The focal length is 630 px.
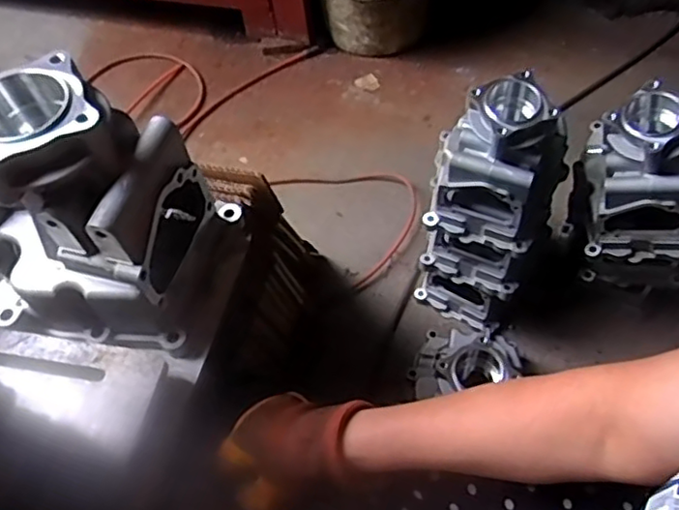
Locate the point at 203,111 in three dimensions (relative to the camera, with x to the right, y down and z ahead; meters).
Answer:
(-0.311, -0.328, 1.454)

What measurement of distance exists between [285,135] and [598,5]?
927 millimetres

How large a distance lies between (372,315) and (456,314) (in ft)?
0.490

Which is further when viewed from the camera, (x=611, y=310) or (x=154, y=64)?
(x=154, y=64)

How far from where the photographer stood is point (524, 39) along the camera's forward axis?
61.89 inches

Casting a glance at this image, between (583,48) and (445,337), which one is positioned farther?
(583,48)

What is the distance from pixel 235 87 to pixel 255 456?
1.131 metres

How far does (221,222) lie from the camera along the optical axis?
23.81 inches

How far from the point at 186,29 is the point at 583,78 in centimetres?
102.0

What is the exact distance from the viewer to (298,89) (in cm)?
147.7

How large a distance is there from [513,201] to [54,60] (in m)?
0.573

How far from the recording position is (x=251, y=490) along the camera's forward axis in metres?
0.501

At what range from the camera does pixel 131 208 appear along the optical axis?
46.8 cm

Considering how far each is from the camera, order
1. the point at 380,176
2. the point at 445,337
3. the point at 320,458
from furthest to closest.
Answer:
the point at 380,176 → the point at 445,337 → the point at 320,458

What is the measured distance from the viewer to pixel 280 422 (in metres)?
0.524

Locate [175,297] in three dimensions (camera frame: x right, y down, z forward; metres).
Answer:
(-0.145, 0.038, 0.560)

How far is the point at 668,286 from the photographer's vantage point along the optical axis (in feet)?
3.293

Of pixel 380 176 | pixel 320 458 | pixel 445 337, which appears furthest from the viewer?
pixel 380 176

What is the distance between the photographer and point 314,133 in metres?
1.411

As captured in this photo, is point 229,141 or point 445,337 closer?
point 445,337

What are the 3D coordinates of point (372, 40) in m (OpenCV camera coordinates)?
(0.080, -0.511, 1.501)

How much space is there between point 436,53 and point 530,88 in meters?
0.798

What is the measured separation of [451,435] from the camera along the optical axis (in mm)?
459
